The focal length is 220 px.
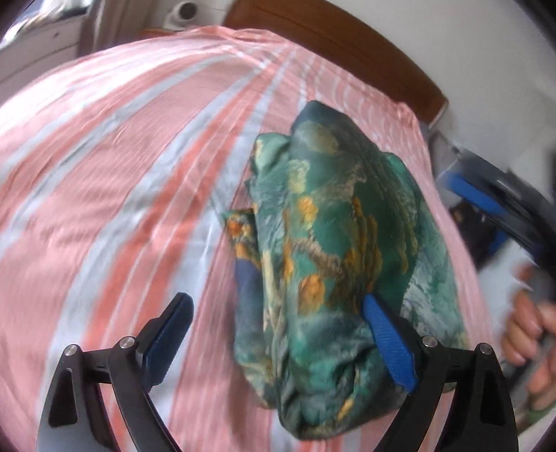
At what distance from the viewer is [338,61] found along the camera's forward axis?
1.177m

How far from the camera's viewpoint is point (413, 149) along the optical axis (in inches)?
43.27

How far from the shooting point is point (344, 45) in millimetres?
1093

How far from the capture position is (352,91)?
1.041 metres

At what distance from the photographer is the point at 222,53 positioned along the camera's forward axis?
59.3 cm

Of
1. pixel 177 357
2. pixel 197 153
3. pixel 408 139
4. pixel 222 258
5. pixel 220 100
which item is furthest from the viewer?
pixel 408 139

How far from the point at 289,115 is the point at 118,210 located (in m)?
0.416

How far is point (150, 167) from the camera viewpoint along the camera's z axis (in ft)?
0.669

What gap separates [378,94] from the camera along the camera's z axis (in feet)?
3.845

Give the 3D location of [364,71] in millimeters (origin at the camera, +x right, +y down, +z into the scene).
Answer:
(601, -1092, 1216)

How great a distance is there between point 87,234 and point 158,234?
0.065m

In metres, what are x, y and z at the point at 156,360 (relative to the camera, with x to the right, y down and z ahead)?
(-0.045, 0.049, 0.062)

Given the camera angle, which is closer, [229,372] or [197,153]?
[229,372]

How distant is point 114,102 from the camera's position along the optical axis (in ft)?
0.751

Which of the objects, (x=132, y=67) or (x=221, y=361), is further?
(x=132, y=67)

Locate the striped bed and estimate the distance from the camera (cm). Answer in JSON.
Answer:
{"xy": [114, 156], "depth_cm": 18.6}

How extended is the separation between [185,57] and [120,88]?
0.944 ft

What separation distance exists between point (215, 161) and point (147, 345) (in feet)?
0.758
